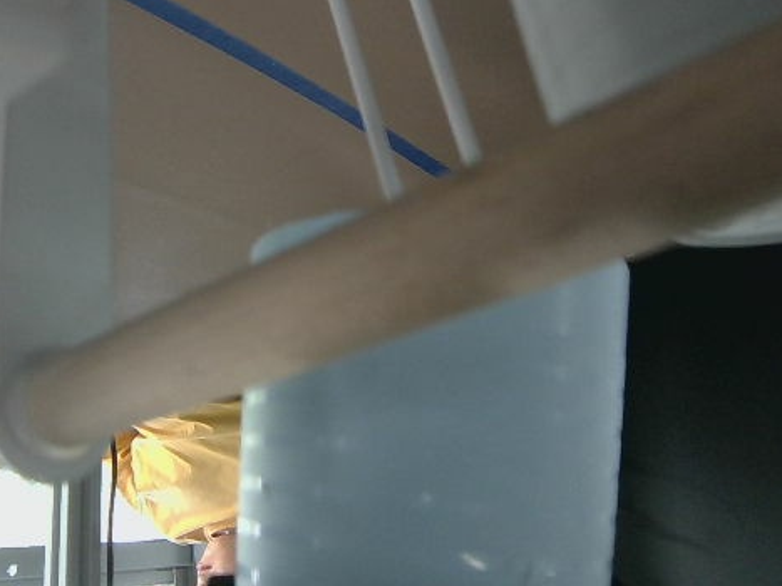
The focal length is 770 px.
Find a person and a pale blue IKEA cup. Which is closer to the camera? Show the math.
Person: pixel (173, 471), depth ~ 153.5 cm
Pale blue IKEA cup: pixel (426, 454), depth ~ 10.1 cm
Depths: 10.1 < 153.5
Closer to the camera: pale blue IKEA cup
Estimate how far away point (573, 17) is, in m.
0.10
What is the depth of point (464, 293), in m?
0.07
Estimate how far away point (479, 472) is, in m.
0.10
